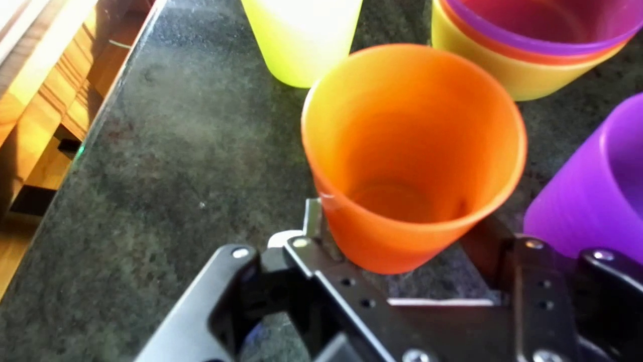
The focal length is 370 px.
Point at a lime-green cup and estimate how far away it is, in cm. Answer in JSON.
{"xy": [302, 28], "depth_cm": 19.3}
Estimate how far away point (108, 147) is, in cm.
23.1
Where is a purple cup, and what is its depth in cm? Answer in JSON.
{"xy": [583, 215], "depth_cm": 14.4}
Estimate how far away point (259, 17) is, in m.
0.197
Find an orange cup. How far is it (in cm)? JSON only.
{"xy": [414, 136], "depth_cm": 17.4}
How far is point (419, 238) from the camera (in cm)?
12.1
